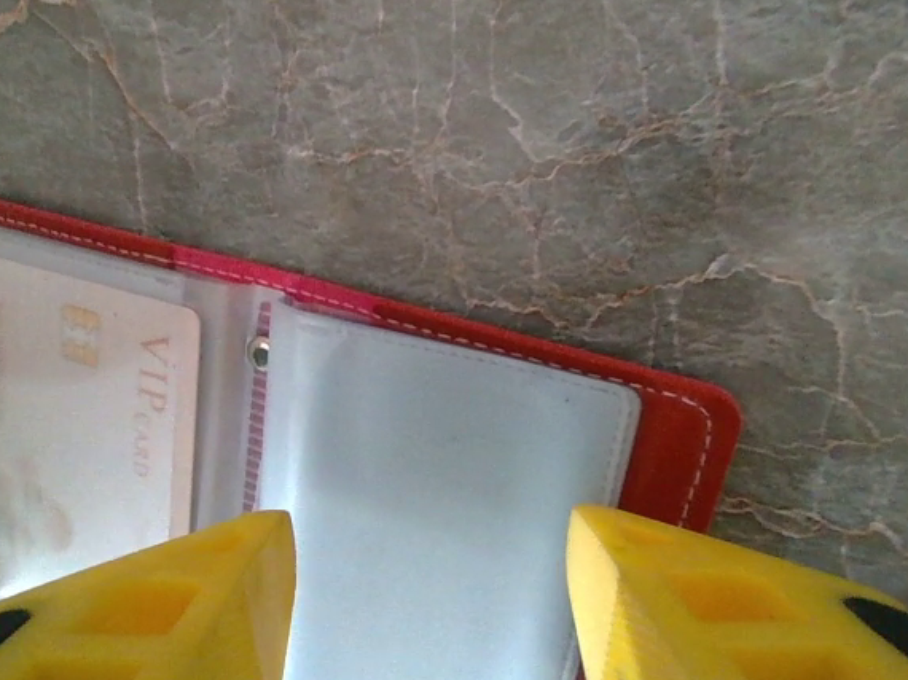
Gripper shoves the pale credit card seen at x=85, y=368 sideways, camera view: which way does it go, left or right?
Left.
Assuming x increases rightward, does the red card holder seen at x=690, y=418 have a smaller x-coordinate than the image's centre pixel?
No.
